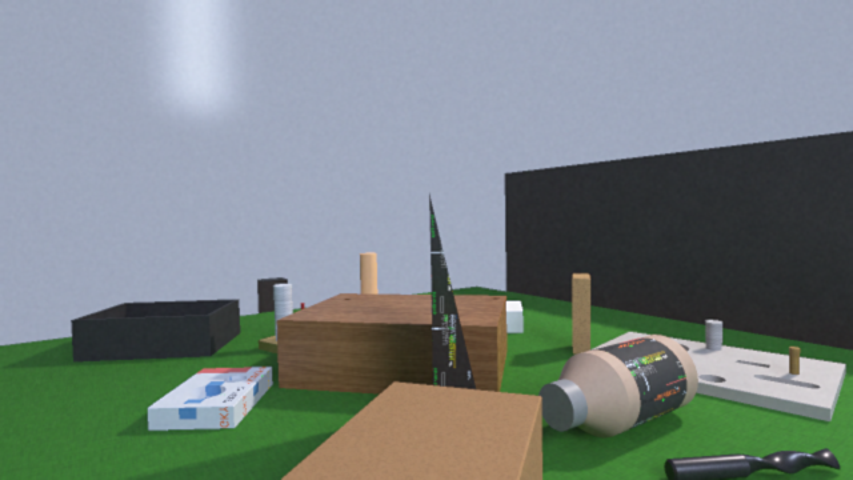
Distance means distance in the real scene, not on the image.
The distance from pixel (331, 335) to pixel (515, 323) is 283mm.
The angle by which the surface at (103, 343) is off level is 90 deg.
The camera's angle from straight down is 87 deg.
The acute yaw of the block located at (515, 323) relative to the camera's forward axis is 8 deg.
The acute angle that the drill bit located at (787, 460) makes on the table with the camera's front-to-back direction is 85 deg.
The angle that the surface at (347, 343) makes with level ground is 90 deg.
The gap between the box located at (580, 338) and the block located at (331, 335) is 71mm.
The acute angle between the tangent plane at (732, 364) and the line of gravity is 89 deg.
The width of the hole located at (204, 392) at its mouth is 31mm.
